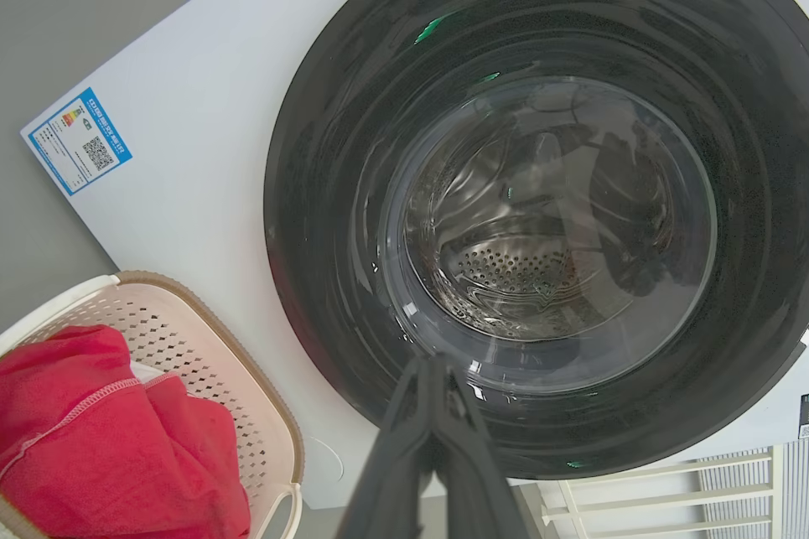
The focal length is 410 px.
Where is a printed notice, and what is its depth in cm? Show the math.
Position in the image: (77, 141)
Edges: (58, 111), (100, 177)
Apparent size = √((100 − 58)² + (177 − 111)²) = 78 px
Real size ≈ 6.6 cm
Depth = focal length × real size ÷ apparent size = 410 × 6.6 ÷ 78 = 34.7 cm
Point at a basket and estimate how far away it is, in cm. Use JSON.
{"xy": [181, 342], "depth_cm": 40.3}
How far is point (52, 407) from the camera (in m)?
0.271
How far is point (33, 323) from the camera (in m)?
0.259
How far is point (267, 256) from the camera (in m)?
0.397
